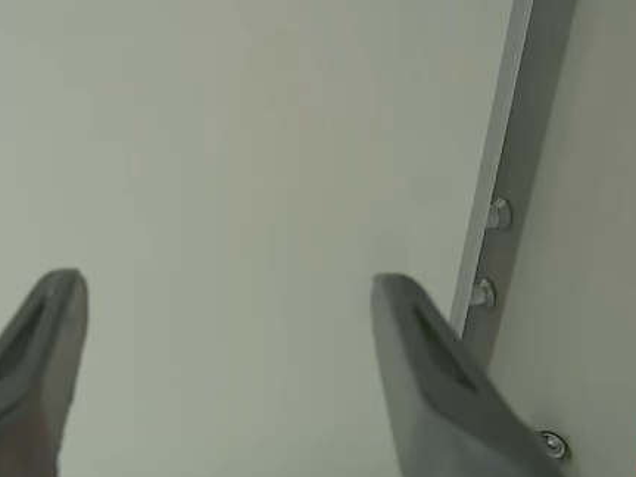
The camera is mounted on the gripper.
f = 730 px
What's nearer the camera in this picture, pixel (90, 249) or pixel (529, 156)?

pixel (90, 249)

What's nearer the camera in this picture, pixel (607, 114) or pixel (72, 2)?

pixel (72, 2)

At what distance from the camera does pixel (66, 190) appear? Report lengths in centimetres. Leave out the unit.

66.2

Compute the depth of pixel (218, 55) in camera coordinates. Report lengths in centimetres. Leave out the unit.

64.6

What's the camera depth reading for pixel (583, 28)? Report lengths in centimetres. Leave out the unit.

73.9

